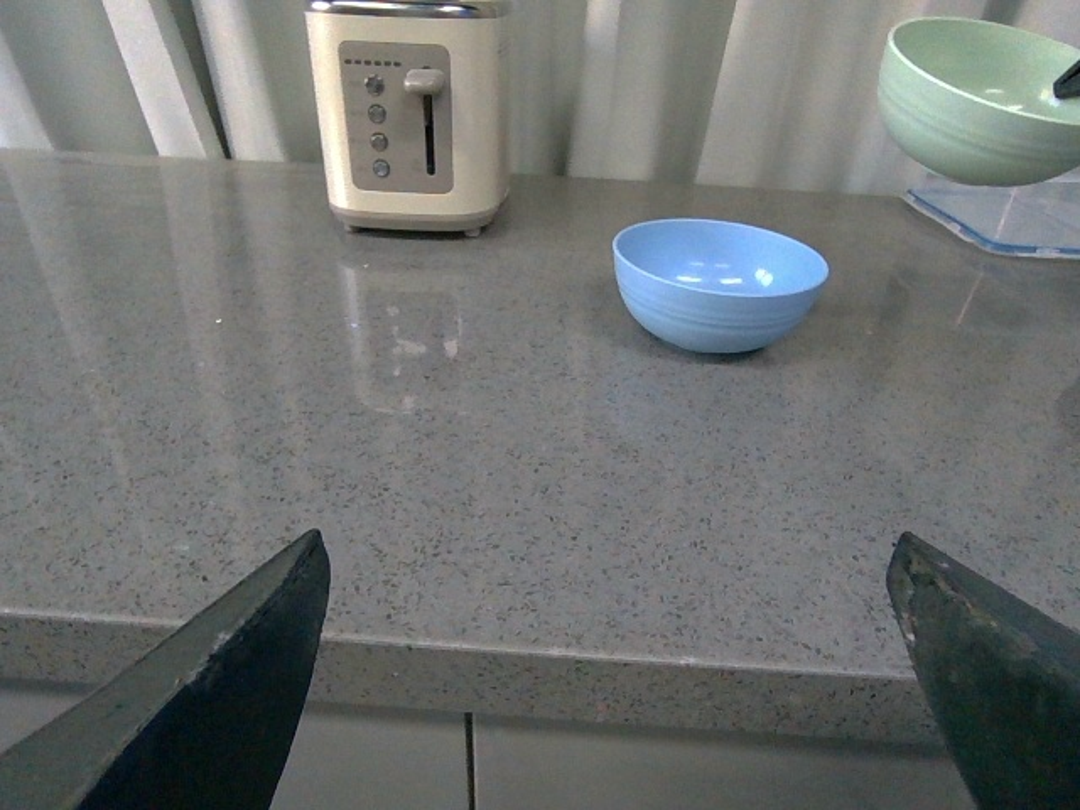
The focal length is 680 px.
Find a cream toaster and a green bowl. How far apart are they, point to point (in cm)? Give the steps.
Cream toaster: pixel (410, 75), depth ~ 49.4 cm
Green bowl: pixel (969, 105), depth ~ 38.8 cm
Offset in the image plane ~ 35.2 cm
Depth offset = 49.4 - 38.8 = 10.6 cm
Total distance = sqrt(offset in the image plane**2 + depth offset**2) = sqrt(35.2**2 + 10.6**2) = 36.8 cm
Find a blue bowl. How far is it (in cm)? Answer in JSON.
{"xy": [702, 307], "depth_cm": 37.4}
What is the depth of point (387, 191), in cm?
55.1
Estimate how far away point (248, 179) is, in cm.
73.2
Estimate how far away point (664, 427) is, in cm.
35.4
